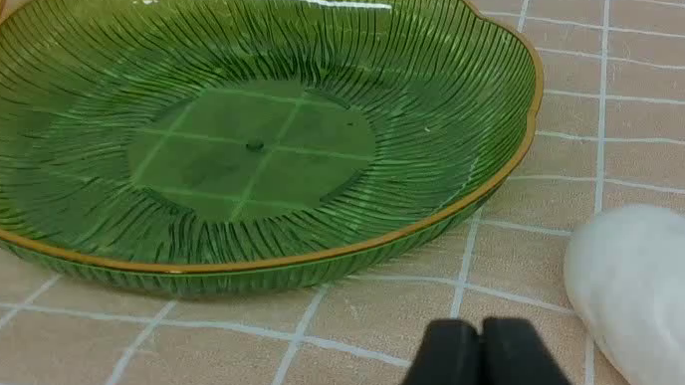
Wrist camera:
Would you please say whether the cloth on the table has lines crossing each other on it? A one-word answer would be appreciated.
Yes
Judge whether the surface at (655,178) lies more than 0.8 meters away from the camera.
No
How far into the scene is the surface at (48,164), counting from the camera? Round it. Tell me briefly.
The surface at (48,164) has a depth from the camera of 0.40 meters.
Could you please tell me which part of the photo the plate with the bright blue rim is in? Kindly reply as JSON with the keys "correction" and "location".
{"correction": "The plate's rim is golden brown, not bright blue.", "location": "upper left"}
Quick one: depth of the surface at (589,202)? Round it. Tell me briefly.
From the lens, the surface at (589,202) is about 0.37 meters away.
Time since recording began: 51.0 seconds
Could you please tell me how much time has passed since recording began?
51.0 seconds have passed since recording began.
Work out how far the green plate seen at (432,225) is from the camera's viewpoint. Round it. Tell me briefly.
The green plate seen at (432,225) appears at a camera distance of 0.31 meters.
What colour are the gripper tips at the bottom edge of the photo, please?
The gripper tips are black.
